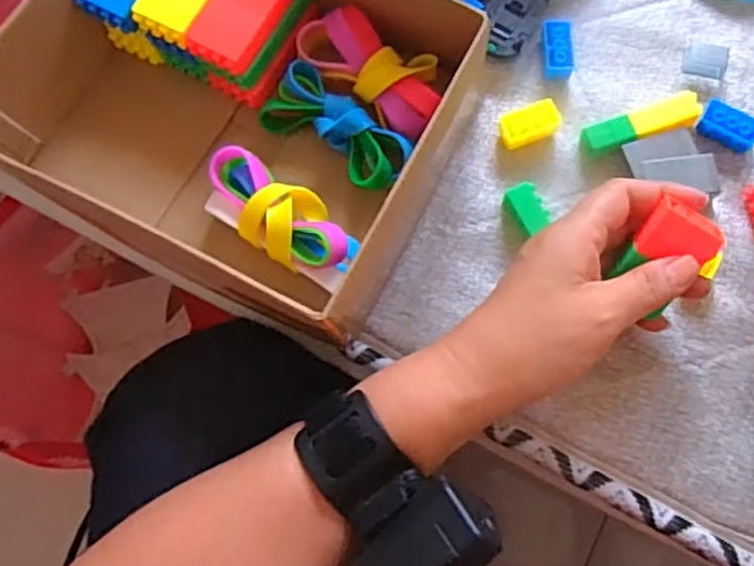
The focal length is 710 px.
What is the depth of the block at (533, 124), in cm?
40.7
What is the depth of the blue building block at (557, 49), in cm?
42.1
